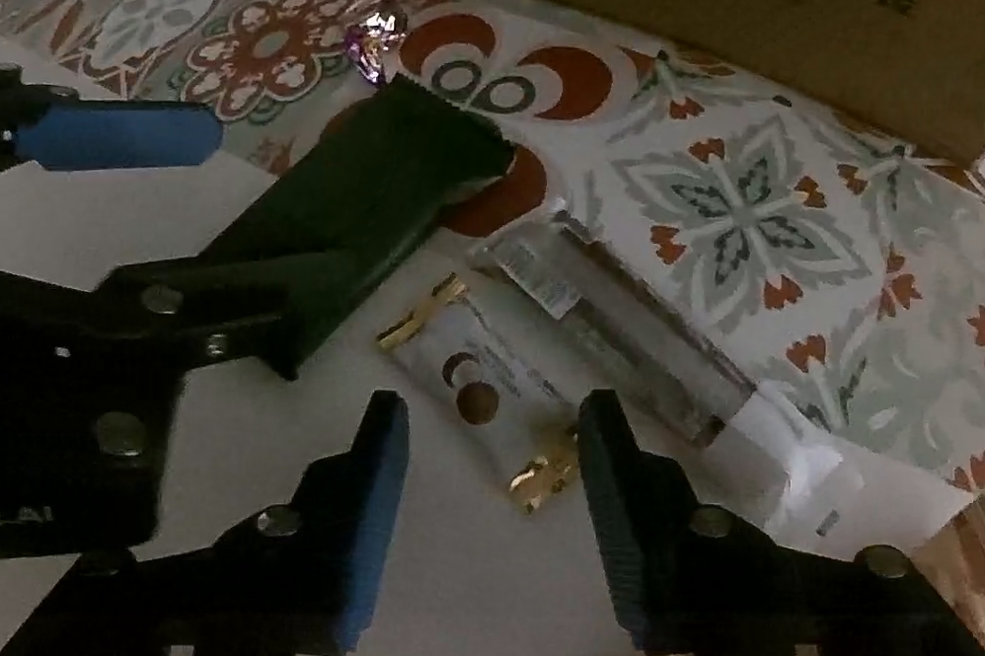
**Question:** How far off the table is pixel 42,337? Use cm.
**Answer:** 7.8

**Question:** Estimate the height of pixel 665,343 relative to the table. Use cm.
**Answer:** 1.5

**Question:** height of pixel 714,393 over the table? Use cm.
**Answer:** 1.6

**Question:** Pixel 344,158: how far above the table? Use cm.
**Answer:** 1.8

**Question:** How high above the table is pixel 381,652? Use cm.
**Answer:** 0.0

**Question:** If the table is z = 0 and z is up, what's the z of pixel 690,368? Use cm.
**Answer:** 1.5

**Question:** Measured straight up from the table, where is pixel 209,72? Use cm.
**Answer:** 0.0

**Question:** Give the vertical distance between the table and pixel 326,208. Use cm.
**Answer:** 1.7

